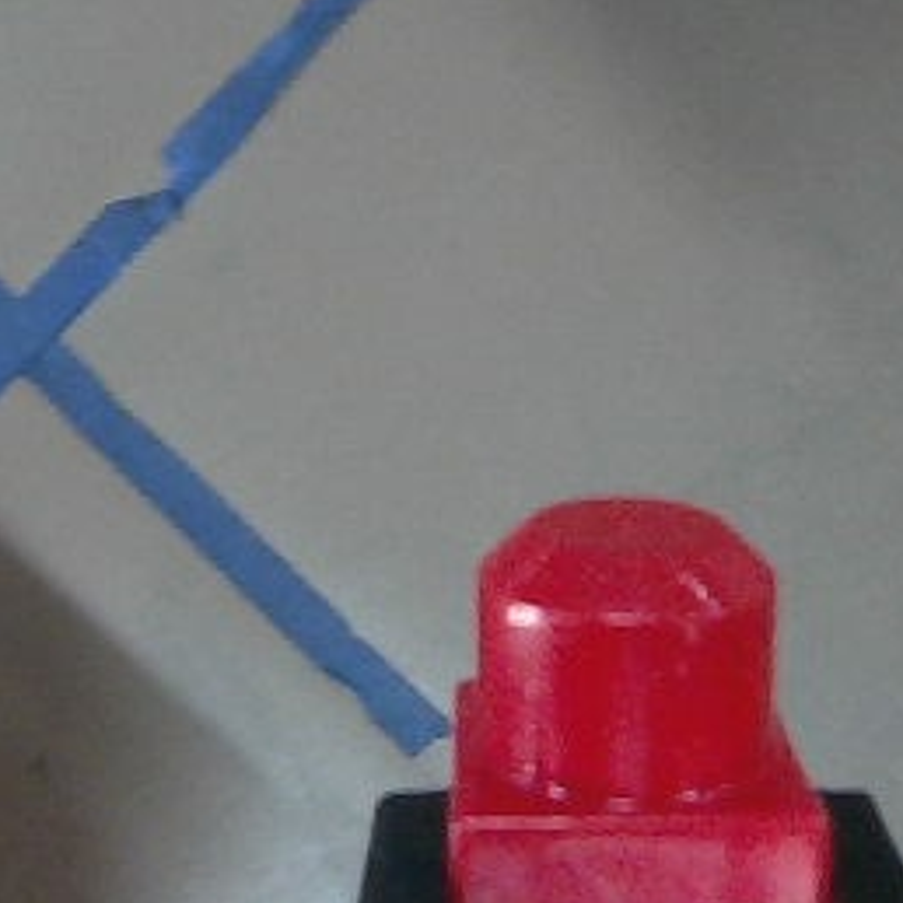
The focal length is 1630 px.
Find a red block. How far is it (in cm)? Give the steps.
Position in the image: (642, 831)
Endpoints: (453, 822), (827, 822)
Size in the image = 827 − 453 = 374 px
Physical size ≈ 3.1 cm
Depth = focal length × physical size / size in the image = 1630 × 3.1 / 374 = 13.5 cm
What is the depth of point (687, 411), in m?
0.287
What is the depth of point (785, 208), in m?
0.284
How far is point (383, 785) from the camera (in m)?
0.295
